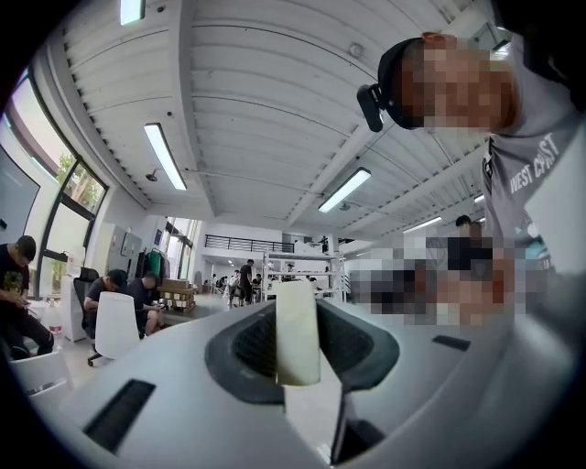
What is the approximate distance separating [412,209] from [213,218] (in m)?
5.235

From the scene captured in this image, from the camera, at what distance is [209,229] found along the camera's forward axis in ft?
17.096

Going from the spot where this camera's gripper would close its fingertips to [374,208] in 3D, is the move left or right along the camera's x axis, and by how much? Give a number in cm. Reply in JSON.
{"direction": "right", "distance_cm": 195.7}

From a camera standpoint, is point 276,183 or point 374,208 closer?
point 276,183

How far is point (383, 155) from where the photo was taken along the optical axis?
66.13 inches

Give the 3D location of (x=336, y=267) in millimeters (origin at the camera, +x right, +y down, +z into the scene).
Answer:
(1183, 1000, 3857)

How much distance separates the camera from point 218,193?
8.555 ft

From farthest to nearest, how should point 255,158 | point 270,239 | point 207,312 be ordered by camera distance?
1. point 270,239
2. point 207,312
3. point 255,158

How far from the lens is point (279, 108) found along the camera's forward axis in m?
1.165

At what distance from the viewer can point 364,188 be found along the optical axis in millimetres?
2467

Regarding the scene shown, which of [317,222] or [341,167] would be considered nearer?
[341,167]

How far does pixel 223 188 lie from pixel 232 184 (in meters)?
0.234

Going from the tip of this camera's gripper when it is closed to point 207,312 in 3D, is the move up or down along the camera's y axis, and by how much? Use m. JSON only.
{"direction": "down", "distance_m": 2.139}

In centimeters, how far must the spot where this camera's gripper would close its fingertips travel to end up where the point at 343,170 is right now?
236.5

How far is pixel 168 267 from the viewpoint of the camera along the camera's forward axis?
323.2 centimetres

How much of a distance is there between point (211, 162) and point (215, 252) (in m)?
4.318

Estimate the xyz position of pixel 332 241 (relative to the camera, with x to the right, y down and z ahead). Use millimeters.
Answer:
(1136, 241, 4141)

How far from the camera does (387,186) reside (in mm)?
2356

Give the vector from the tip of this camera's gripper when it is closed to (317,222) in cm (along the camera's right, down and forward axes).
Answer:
(63.3, -39.1, 394.5)

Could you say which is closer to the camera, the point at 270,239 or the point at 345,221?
the point at 345,221

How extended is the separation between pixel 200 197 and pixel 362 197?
11.632ft

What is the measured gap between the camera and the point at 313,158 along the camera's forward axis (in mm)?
1847

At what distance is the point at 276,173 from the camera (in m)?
2.161

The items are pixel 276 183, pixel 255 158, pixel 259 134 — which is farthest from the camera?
pixel 276 183

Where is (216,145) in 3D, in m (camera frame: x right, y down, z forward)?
(-1.069, -1.197, 1.534)

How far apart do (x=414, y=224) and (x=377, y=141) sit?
4089mm

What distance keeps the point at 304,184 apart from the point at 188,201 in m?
2.753
